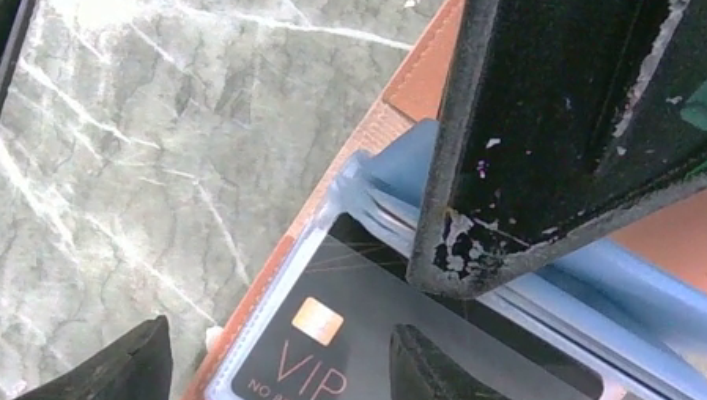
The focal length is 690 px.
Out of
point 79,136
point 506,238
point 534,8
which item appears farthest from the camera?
point 79,136

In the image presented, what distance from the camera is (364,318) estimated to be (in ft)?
0.584

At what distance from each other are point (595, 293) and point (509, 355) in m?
0.055

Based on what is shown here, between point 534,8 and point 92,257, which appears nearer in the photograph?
point 534,8

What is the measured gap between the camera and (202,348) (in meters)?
0.179

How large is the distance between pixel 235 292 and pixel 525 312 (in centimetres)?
8.1

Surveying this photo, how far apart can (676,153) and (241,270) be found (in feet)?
0.367

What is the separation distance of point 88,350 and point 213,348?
3.4cm

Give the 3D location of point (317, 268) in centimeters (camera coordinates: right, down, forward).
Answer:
(-1.0, 1.8, 17.6)

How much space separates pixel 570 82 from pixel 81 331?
0.138m

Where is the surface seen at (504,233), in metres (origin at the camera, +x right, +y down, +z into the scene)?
(0.024, 0.006, 0.110)

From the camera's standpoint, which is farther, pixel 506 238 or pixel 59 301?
pixel 59 301

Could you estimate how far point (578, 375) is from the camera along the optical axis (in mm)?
185

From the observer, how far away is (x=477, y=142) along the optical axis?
0.102 m

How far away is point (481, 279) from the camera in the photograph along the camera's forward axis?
0.116 meters

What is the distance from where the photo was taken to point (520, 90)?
0.317ft

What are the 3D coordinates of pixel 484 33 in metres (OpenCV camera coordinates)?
(0.016, -0.021, 0.091)

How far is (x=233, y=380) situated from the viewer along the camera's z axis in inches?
6.95

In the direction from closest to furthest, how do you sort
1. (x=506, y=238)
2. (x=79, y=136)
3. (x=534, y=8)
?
(x=534, y=8) → (x=506, y=238) → (x=79, y=136)

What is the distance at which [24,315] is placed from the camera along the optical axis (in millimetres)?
172

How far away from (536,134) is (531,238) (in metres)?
0.018

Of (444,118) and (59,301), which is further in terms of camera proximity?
(59,301)

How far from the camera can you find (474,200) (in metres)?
0.107
